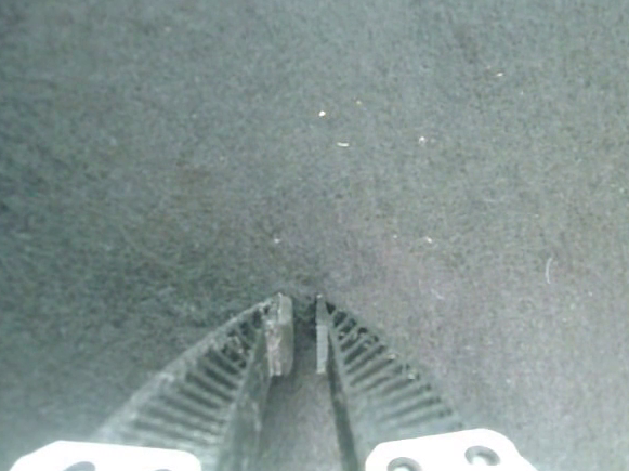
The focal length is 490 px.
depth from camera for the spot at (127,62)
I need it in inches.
5.3
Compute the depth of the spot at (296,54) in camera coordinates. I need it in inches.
5.5
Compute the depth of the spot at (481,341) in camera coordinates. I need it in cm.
15.0
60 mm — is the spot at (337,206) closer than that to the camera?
no
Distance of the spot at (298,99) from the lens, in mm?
141
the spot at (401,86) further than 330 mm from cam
no
